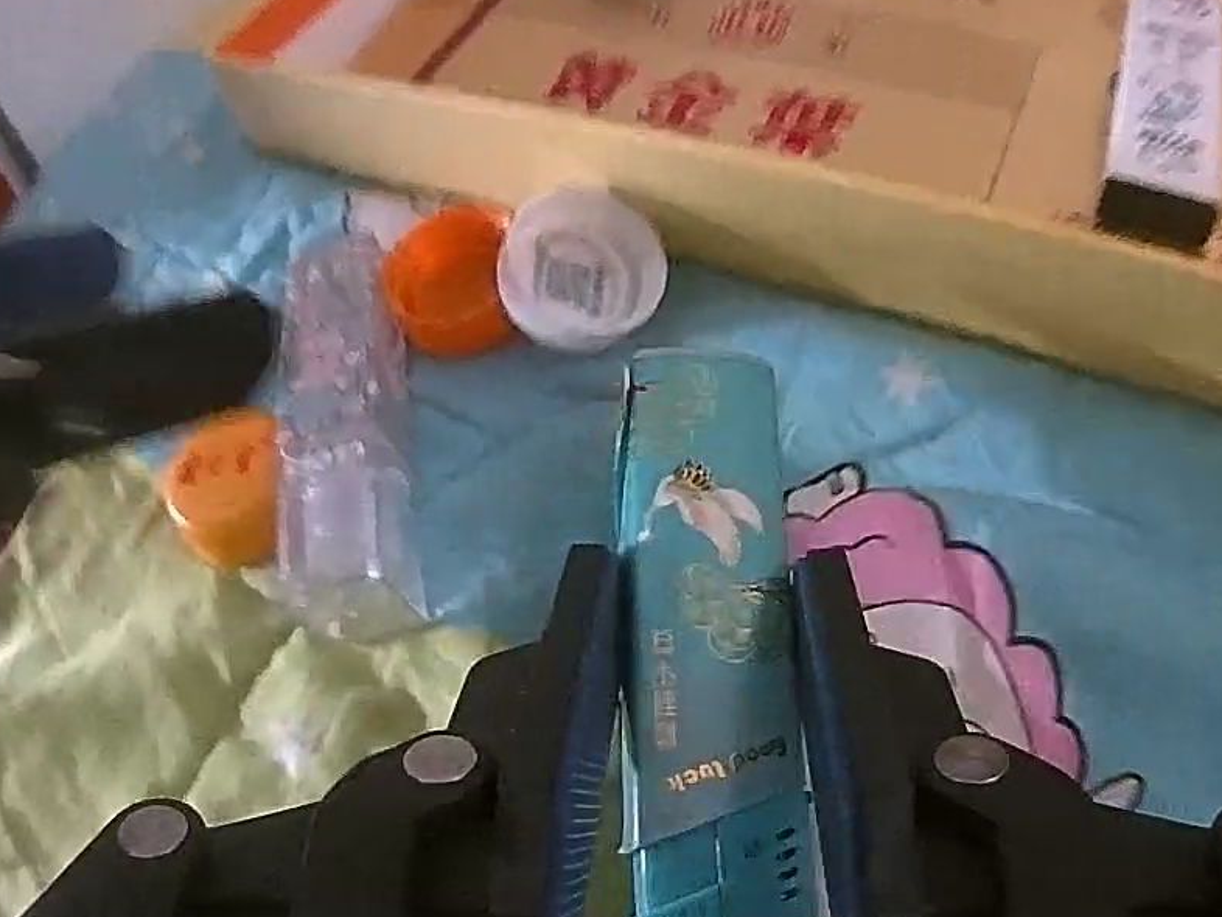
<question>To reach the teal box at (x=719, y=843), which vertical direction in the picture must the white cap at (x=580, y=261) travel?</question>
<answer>down</answer>
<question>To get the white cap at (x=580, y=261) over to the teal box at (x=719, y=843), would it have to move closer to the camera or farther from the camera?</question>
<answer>closer</answer>
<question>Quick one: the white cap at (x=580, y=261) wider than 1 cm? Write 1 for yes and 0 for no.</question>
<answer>1</answer>
